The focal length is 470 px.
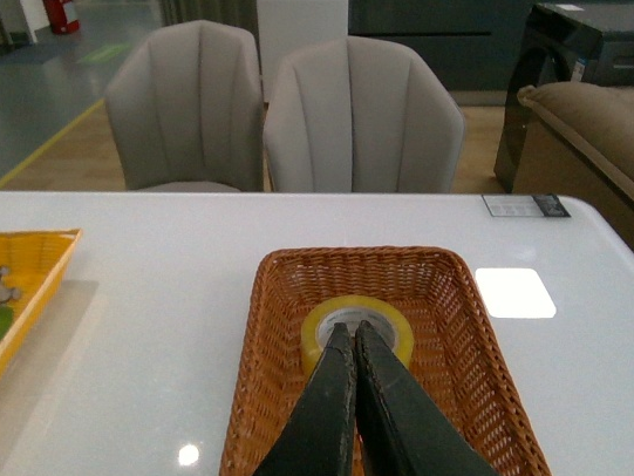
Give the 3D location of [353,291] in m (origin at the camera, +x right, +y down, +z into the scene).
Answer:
(0.045, 0.066, 0.579)

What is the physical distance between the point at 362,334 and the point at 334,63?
1093mm

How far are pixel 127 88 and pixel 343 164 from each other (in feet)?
2.243

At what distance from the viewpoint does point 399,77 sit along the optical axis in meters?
1.089

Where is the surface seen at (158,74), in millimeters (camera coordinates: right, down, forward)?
(-472, -488, 1377)

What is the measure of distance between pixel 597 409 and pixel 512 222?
36.4cm

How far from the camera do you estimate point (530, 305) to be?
601mm

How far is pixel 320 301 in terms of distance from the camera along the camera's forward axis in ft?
1.903

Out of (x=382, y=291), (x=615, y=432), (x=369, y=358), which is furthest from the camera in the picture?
(x=382, y=291)

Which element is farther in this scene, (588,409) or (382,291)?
(382,291)

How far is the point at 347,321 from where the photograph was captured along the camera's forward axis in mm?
505

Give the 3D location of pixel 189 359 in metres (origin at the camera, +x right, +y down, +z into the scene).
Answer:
(-0.145, 0.137, 0.529)

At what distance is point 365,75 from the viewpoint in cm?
109.9

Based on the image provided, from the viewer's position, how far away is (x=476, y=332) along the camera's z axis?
469 mm

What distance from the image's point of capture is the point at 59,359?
0.528 m

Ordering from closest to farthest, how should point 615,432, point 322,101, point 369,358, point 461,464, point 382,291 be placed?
point 461,464
point 369,358
point 615,432
point 382,291
point 322,101

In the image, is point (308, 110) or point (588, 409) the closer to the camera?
point (588, 409)

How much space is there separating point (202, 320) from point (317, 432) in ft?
1.757

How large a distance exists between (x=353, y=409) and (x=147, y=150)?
4.897 feet

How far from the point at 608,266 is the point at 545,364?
254 mm

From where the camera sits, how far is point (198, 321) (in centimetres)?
57.7

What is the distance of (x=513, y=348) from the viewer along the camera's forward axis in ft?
1.760

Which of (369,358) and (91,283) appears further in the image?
(91,283)
